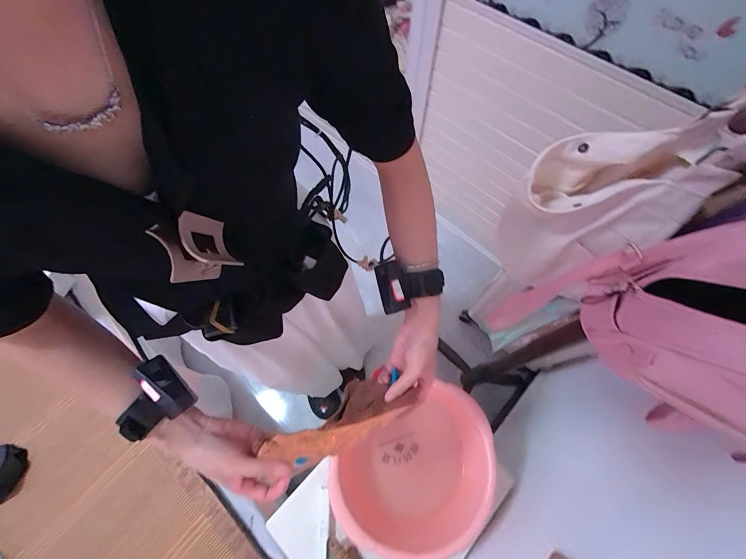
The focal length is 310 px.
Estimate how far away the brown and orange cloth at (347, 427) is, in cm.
42.0
